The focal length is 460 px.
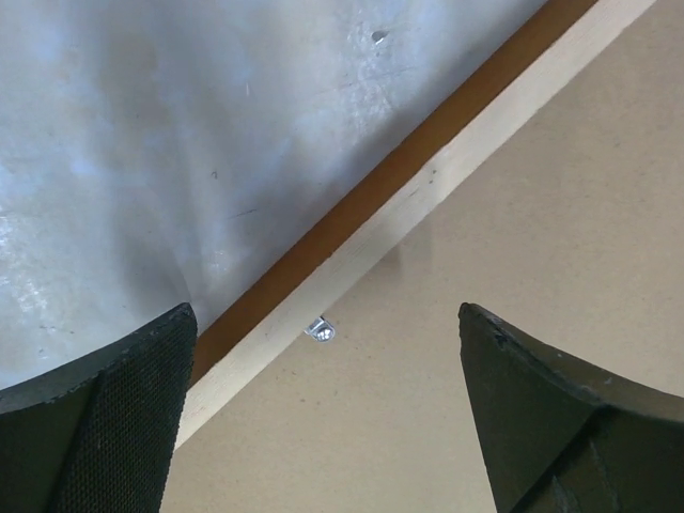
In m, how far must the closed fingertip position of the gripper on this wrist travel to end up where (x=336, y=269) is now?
0.016

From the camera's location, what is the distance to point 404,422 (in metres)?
0.228

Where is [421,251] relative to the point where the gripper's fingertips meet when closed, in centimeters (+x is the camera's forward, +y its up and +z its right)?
(3.2, 2.1, 3.5)

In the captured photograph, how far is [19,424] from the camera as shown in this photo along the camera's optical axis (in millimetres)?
61

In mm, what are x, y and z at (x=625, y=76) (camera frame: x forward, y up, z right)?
(176, 68, 107)

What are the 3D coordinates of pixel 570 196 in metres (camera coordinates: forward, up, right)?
(0.195, 0.025, 0.095)

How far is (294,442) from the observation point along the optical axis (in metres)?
0.207

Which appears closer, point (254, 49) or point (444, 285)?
point (254, 49)

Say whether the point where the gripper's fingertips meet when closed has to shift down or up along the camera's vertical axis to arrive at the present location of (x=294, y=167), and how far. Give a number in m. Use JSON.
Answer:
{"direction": "up", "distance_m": 0.048}

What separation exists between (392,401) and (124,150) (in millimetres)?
158

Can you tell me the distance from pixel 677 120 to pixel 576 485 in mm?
180

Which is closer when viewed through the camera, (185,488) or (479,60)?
(479,60)

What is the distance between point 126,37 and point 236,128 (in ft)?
0.118

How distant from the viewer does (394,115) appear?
15.1 centimetres

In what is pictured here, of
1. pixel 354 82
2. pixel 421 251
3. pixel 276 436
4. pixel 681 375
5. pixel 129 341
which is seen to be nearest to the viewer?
pixel 129 341

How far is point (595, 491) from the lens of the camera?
7.6 centimetres

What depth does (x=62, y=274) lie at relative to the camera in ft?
0.447

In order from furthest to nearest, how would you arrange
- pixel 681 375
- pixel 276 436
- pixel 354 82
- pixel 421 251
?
pixel 681 375 → pixel 276 436 → pixel 421 251 → pixel 354 82

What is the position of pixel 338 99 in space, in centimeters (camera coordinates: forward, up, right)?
(14.1, 4.8, -0.1)

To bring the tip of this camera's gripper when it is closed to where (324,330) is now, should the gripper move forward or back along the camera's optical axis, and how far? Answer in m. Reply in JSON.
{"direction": "forward", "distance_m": 0.033}

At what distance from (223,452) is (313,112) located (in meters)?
0.145

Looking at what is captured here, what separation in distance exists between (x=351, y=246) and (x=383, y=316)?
1.97 inches

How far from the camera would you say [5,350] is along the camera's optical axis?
0.462 ft

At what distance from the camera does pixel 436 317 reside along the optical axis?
20.1cm

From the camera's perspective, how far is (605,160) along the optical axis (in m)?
0.192

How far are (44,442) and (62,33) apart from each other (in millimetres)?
96

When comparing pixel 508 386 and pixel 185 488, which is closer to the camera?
pixel 508 386
